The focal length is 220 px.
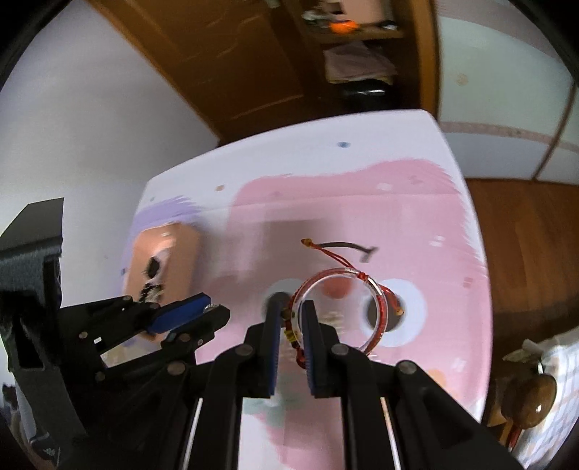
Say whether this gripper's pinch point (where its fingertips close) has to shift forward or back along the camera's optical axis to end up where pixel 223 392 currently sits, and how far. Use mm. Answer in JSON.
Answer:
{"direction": "back", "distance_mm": 73}

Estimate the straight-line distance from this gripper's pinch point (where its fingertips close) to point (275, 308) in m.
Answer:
0.021

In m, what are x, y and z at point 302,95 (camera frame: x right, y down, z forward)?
(0.077, -0.957, 1.139)

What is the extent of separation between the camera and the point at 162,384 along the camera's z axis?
56 mm

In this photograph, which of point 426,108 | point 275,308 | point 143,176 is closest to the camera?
point 275,308

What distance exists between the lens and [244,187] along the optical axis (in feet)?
1.091

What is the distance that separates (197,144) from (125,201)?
69.3 centimetres

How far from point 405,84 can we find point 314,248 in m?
0.806

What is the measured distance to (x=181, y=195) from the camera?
40.0 cm

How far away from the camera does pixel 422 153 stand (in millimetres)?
242

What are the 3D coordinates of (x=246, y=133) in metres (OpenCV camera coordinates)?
(-0.322, -0.861, 1.468)

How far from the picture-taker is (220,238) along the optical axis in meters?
0.313

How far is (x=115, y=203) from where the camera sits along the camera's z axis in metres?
0.762

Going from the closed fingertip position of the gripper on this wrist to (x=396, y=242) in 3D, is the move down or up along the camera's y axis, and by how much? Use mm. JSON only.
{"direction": "up", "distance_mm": 44}

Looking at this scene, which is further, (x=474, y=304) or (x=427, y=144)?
(x=427, y=144)

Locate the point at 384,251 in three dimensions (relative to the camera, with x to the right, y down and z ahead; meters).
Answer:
(0.100, 0.002, 0.222)

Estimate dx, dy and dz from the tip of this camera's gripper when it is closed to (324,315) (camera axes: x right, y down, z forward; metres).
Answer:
(0.034, 0.032, 0.091)

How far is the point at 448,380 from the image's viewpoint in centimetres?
14.6

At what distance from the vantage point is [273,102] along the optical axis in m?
1.205

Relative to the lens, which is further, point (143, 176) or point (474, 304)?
point (143, 176)

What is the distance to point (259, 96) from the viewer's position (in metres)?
1.158

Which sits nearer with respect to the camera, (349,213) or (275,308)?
(275,308)

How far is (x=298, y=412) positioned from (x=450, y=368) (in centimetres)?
16.3

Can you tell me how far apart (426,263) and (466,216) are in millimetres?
82

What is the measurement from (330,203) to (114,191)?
1.001m

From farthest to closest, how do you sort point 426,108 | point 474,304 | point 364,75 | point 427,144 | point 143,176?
1. point 143,176
2. point 364,75
3. point 426,108
4. point 427,144
5. point 474,304

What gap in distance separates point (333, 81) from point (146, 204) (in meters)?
0.857
